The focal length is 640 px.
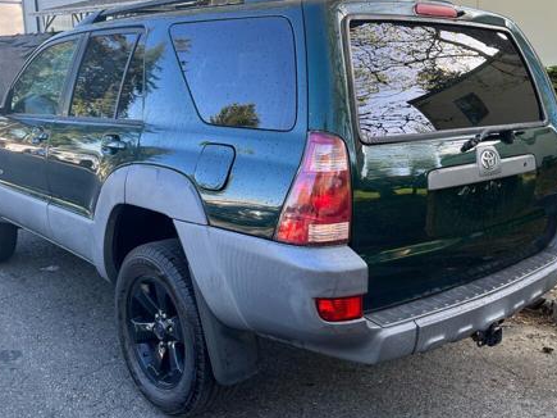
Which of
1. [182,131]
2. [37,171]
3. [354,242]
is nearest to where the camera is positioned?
[354,242]

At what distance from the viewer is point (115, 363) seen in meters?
3.75

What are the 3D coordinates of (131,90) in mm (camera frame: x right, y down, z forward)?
(-788, -633, 3428)

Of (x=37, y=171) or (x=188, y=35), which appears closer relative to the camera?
(x=188, y=35)

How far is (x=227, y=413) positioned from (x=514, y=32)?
2478mm

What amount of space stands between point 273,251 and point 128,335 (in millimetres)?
1355

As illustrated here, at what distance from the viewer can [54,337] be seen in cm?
410

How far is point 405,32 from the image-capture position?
2.87 m

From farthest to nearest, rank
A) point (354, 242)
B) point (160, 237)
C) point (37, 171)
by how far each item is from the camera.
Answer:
point (37, 171) > point (160, 237) > point (354, 242)

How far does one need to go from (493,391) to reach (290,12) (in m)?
2.22

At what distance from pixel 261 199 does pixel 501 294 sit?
1.20 m

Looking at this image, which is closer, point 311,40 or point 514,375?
point 311,40

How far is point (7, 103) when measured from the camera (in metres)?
4.88

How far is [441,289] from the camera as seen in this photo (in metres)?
2.82

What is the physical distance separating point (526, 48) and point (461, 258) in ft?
4.36

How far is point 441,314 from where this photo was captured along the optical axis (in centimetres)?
263

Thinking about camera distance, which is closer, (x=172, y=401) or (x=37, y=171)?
(x=172, y=401)

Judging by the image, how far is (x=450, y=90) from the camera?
2.95 meters

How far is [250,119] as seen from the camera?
2.67 meters

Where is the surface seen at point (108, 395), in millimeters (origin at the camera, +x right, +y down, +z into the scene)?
(-906, 991, 3390)

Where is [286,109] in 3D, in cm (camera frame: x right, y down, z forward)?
(3, -39, 254)

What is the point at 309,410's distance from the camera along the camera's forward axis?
3240 mm

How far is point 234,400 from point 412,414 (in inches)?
35.8
